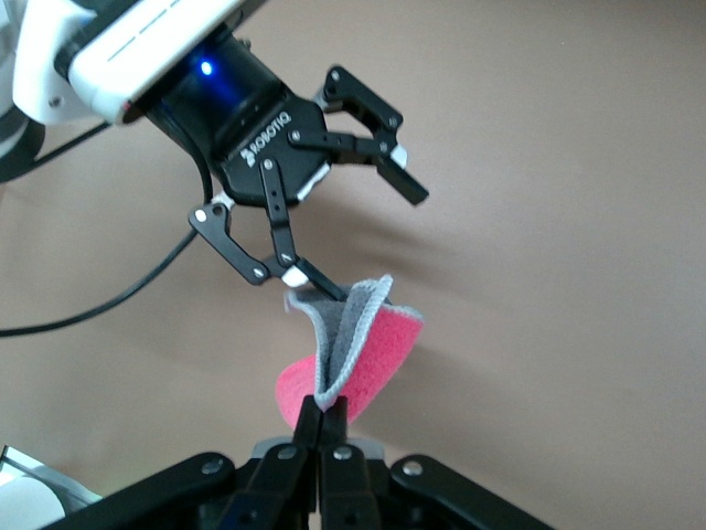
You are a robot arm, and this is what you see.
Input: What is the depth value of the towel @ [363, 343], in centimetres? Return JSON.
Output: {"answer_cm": 15.7}
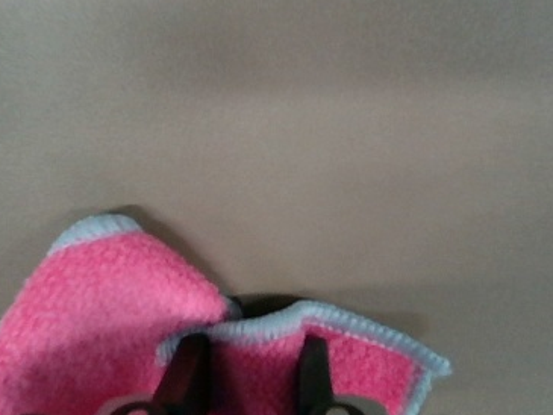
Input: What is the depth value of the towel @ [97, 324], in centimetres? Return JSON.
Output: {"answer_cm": 14.1}
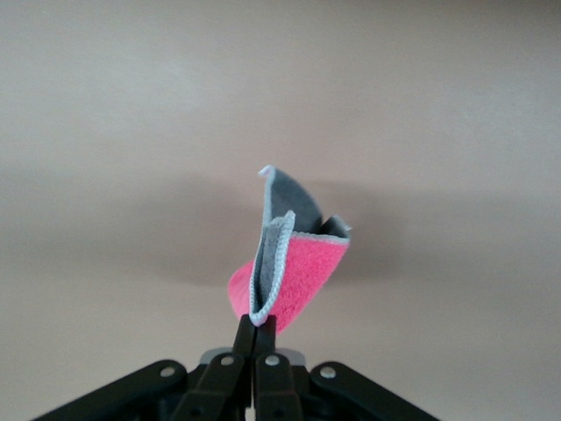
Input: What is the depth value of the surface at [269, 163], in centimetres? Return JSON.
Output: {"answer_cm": 43.8}
